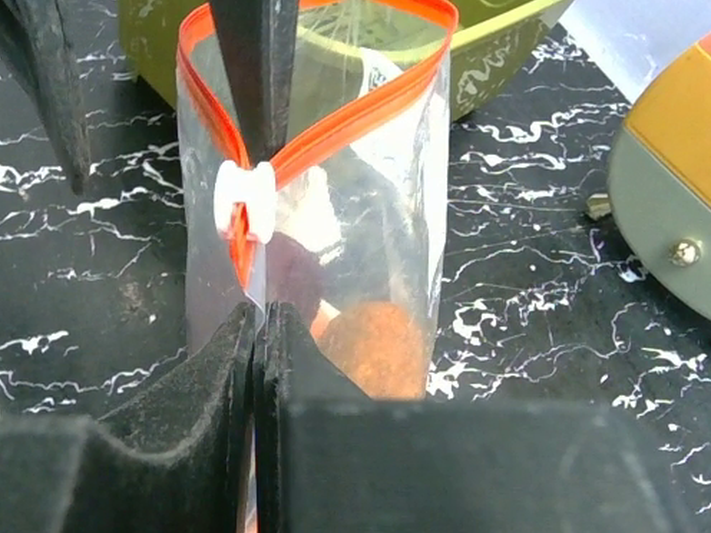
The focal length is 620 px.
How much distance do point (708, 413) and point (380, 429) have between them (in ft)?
1.821

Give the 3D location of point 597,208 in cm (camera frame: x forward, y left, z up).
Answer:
(58.4, -21.6, 5.3)

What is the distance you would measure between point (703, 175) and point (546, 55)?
12.42 inches

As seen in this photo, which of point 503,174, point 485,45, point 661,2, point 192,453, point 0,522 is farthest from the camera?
point 661,2

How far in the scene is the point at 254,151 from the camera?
0.155 meters

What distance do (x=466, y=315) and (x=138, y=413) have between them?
41.5cm

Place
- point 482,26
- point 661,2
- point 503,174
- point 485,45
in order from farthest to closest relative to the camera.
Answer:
point 661,2 → point 503,174 → point 485,45 → point 482,26

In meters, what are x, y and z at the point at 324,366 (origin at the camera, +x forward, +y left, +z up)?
(0.104, 0.005, -0.016)

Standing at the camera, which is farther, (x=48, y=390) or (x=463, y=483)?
(x=48, y=390)

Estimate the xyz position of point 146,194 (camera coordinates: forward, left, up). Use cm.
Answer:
(44.0, 15.3, 5.3)

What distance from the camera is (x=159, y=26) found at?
412 mm

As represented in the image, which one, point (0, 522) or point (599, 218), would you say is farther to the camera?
point (599, 218)

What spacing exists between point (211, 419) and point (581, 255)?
1.739 ft

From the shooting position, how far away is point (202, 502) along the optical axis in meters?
0.067

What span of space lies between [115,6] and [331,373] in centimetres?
55.1

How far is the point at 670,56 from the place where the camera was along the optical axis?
2.378 ft

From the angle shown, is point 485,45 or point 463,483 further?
point 485,45

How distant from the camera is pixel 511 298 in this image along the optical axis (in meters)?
0.505

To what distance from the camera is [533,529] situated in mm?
32

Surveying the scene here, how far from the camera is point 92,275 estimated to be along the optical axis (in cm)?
39.0

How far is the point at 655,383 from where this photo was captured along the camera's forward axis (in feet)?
1.666

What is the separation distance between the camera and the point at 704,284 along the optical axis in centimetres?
52.0

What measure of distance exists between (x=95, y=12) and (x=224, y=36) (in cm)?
44.9
